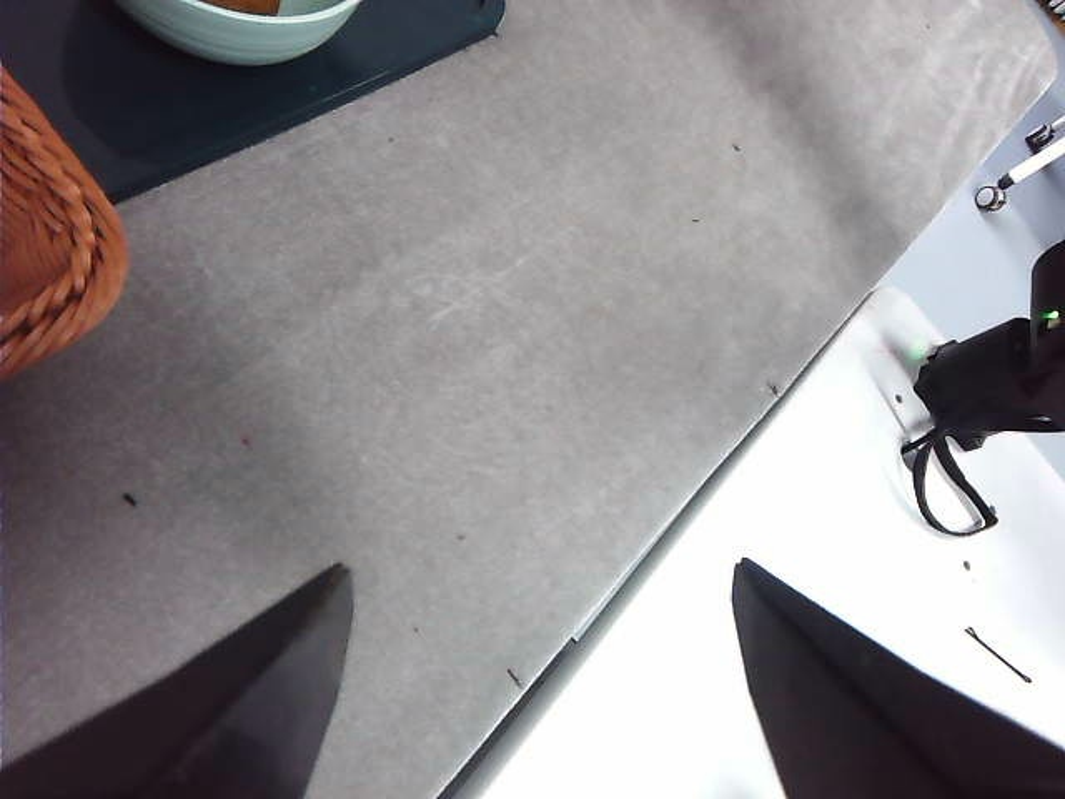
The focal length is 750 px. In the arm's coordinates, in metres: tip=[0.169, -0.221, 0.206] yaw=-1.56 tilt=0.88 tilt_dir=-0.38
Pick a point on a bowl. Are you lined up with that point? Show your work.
Bowl: at (243, 25)
Spot straight below the gripper: (338, 676)
Gap right in the image ~ -0.072 m
Gap up in the image ~ 0.218 m
Image right, in the arm's axes = (cos(yaw), sin(yaw)) = (cos(-1.56), sin(-1.56)) = (0.011, -1.000)
Image up, in the arm's axes = (-sin(yaw), cos(yaw)) = (1.000, 0.011)
Move = gap right * image right + gap up * image up = -0.072 * (0.011, -1.000) + 0.218 * (1.000, 0.011) = (0.217, 0.074) m
Target = tip + move = (0.169, -0.221) + (0.217, 0.074) = (0.386, -0.147) m
Distance to move = sqrt(0.217**2 + 0.074**2) = 0.229 m
Lined up (within 0.02 m)? 0.229 >= 0.02, so no
